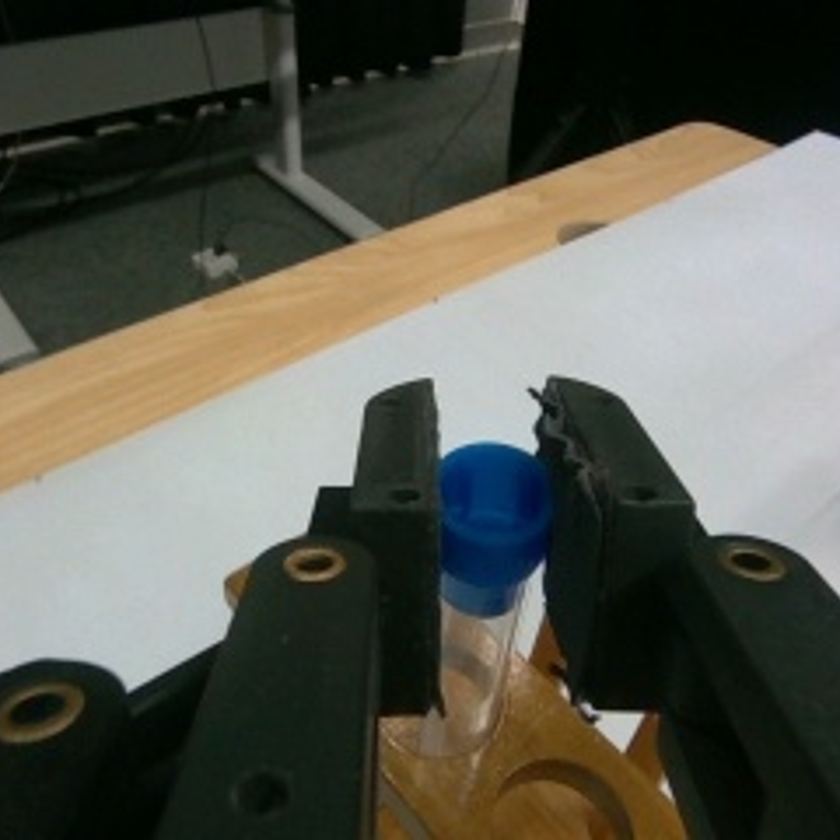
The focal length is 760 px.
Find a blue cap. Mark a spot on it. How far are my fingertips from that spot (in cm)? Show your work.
Where the fingertips would meet: pixel (481, 471), depth ≈ 11.4 cm
Blue cap: pixel (495, 484), depth ≈ 9.3 cm
Ahead = object depth − fingertip depth = 9.3 − 11.4 = -2.1 cm
Right of the fingertips ≈ 0.0 cm
Down from the fingertips ≈ 0.0 cm
Distance = √(ahead² + right² + down²) = √((-2.1)² + 0.0² + 0.0²) = 2.1 cm
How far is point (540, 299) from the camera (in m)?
0.391
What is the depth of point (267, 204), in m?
1.776
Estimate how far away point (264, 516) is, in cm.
27.6
